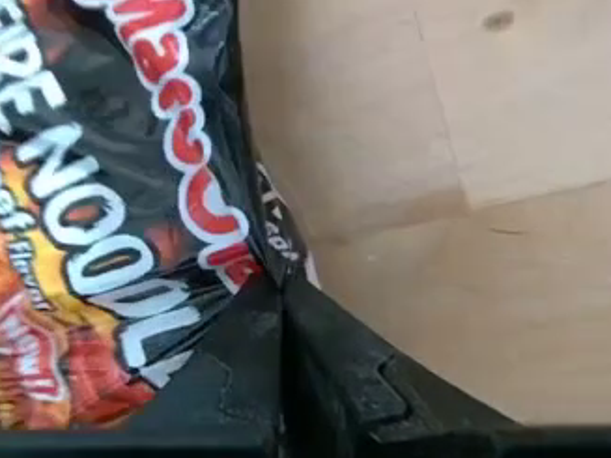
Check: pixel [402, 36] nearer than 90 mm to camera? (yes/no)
no
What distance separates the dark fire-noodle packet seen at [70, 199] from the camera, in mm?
It's roughly 106 mm from the lens.
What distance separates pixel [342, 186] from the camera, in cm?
Close to 13.3 cm.
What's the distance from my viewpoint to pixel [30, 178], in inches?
Depth: 4.2 in.
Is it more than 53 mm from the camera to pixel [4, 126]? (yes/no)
yes
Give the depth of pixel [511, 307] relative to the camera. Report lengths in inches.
Estimated at 5.0 in.
